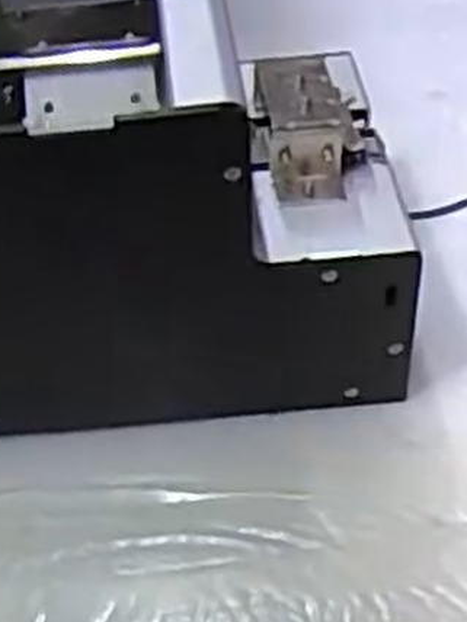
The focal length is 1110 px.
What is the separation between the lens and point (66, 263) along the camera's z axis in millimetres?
356

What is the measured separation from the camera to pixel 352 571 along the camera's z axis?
1.213 feet

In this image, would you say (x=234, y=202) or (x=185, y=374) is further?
(x=185, y=374)

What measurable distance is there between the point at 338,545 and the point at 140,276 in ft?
0.364

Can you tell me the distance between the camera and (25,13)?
0.418 meters

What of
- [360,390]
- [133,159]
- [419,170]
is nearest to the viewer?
[133,159]

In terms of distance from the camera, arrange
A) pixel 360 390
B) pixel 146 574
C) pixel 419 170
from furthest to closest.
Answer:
pixel 419 170, pixel 360 390, pixel 146 574

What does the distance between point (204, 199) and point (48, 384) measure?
0.098 metres

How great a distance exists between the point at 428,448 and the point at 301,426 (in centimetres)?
4.5

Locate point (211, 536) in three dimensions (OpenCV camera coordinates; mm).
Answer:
(-8, 76, 380)

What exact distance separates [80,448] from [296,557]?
8.8cm

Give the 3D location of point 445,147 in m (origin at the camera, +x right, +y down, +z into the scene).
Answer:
(0.098, -0.076, 0.521)

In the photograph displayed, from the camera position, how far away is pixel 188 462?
1.319 ft

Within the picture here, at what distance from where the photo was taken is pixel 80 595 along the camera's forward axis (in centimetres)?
36.6

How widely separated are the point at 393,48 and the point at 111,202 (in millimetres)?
288

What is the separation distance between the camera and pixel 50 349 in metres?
0.382

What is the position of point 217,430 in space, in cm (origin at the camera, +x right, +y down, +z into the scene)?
(-0.6, 4.4, 41.2)

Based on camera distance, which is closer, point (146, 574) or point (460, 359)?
point (146, 574)

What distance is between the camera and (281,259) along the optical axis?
36.8 centimetres

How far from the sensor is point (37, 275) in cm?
35.8

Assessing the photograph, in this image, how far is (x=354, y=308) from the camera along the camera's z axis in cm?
38.2

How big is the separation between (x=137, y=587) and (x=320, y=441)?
8.6cm

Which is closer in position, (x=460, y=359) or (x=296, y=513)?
(x=296, y=513)
